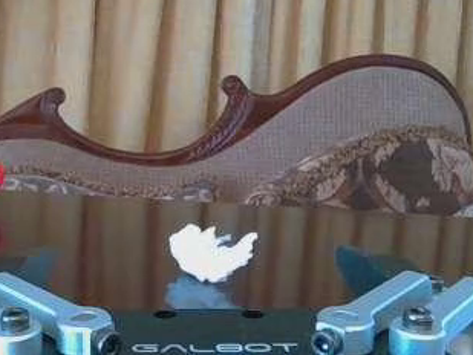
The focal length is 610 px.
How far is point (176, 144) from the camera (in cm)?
241.2
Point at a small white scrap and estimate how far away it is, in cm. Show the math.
Position in the image: (204, 254)
Edges: (170, 248), (249, 260)
Size in pixels = sqrt((249 - 170)**2 + (260 - 248)**2) = 80 px
Physical size ~ 6.3 cm
Distance from the camera = focal length * physical size / size in pixels = 610 * 6.3 / 80 = 48.0 cm
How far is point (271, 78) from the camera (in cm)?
248.0
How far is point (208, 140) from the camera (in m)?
1.91
